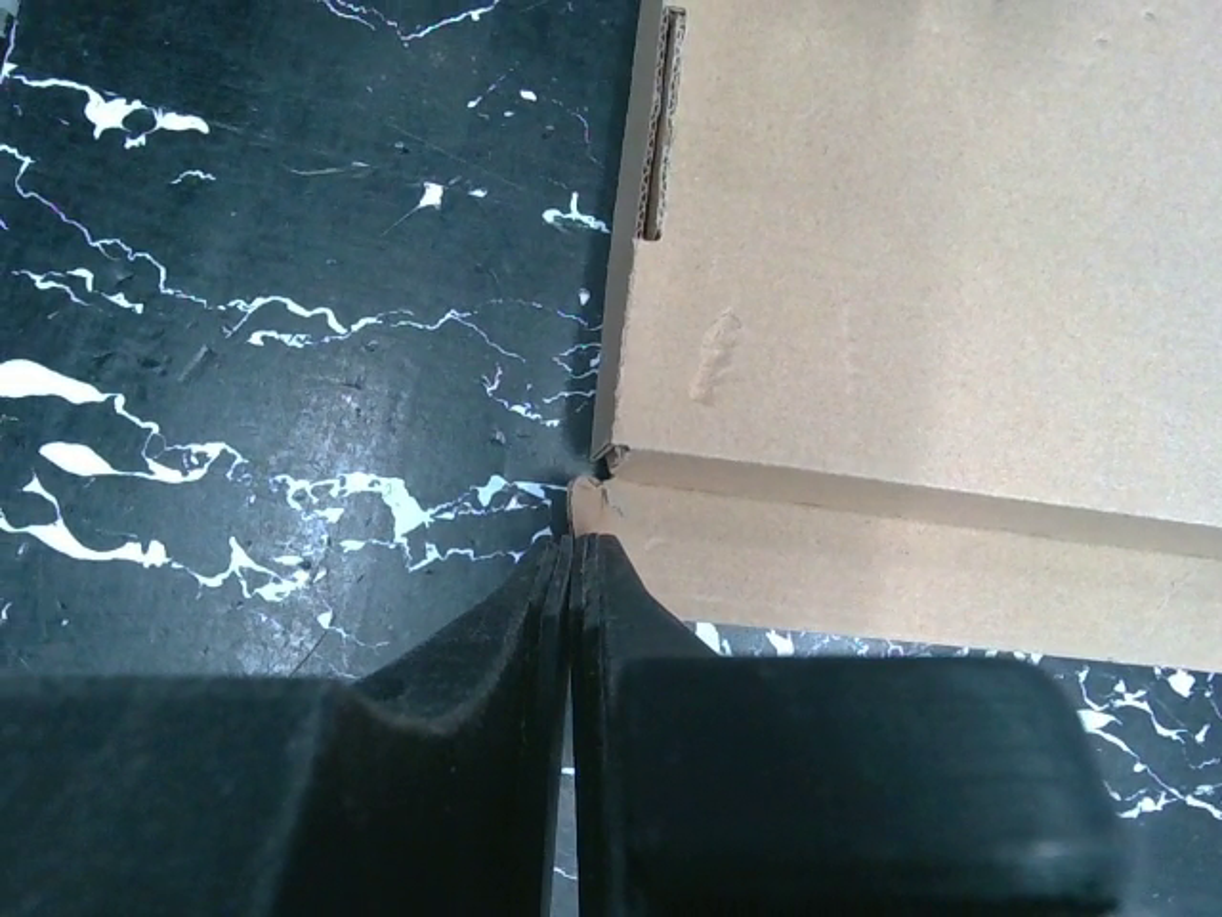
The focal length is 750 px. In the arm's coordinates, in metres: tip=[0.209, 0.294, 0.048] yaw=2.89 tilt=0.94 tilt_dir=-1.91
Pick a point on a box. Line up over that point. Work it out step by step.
Box: at (913, 281)
Where the gripper would land: (559, 542)
Gap right in the image ≈ 0.070 m
Gap up in the image ≈ 0.055 m
Image right, in the arm's axes = (cos(yaw), sin(yaw)) = (cos(2.89), sin(2.89)) = (-0.969, 0.249)
Image up, in the arm's axes = (-sin(yaw), cos(yaw)) = (-0.249, -0.969)
Move = gap right × image right + gap up × image up = 0.070 × (-0.969, 0.249) + 0.055 × (-0.249, -0.969) = (-0.082, -0.036) m
Goal = tip + move = (0.209, 0.294) + (-0.082, -0.036) = (0.127, 0.258) m
Distance to move = √((-0.082)² + (-0.036)²) = 0.090 m
Lined up already (within 0.02 m)? 0.090 ≥ 0.02, so no
